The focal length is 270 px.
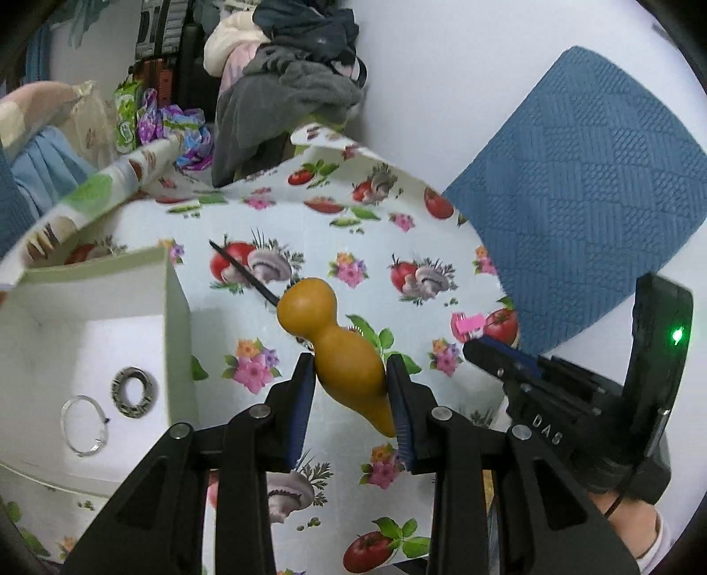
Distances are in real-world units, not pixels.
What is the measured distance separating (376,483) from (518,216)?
1.394ft

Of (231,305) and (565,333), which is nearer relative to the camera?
(231,305)

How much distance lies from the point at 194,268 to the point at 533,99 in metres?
0.566

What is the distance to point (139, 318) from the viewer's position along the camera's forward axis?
0.223m

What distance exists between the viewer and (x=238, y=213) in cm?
34.4

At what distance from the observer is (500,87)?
0.371 metres

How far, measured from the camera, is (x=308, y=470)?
0.697 ft

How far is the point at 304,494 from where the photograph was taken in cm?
20.1

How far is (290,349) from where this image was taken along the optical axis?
273 millimetres

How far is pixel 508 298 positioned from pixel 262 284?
342 mm

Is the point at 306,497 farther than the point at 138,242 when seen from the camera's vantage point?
No

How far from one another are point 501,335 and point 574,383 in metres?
0.210

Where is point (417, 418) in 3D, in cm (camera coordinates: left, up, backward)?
(-2.1, -4.0, -7.9)

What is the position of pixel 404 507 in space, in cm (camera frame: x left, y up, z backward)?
(-6.1, -24.6, -23.5)

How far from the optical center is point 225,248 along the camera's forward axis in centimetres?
30.6

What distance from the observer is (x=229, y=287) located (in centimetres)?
28.3

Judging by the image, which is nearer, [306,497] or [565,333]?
[306,497]

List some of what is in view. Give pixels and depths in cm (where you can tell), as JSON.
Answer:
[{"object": "open white box", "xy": [177, 319], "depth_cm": 18.2}, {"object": "thin clear bangle", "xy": [84, 425]}, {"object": "yellow gourd-shaped ornament", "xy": [340, 350], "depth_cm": 11.2}, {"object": "dark ring", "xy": [134, 392]}]
